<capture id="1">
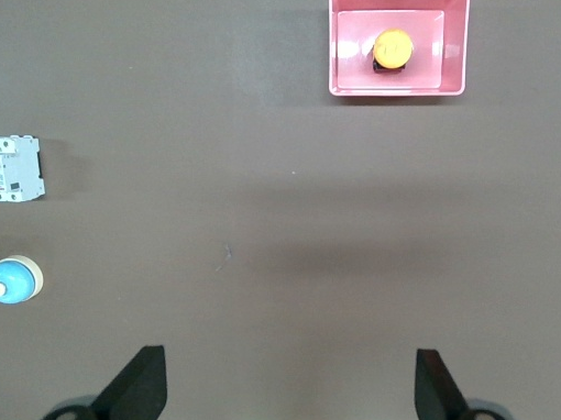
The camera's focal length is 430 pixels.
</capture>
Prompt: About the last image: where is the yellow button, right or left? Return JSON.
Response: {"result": "right"}

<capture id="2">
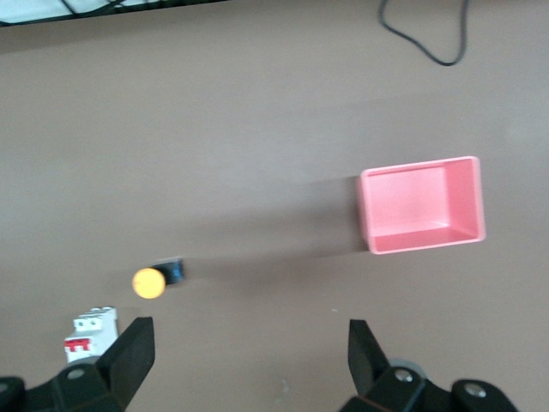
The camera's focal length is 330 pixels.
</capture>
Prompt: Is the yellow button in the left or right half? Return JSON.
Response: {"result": "left"}

